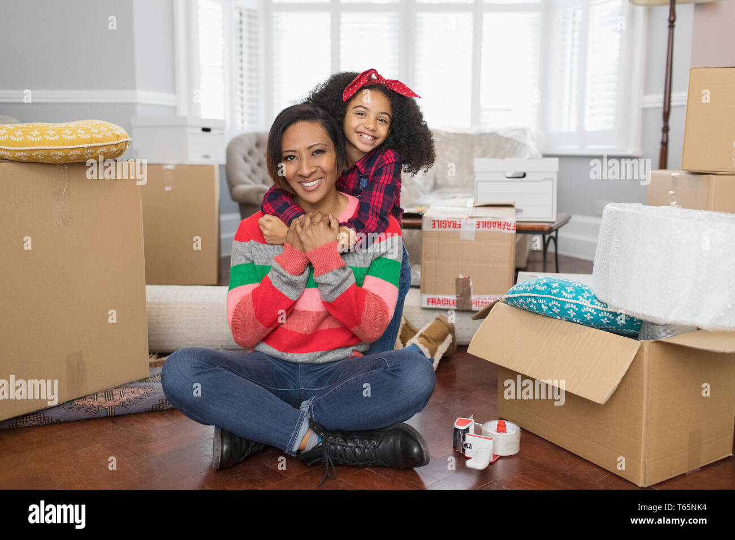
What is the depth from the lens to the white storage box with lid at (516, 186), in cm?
276.2
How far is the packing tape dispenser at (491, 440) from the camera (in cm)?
158.2
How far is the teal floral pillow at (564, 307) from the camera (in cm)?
153.7
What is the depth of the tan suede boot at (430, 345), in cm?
228.5
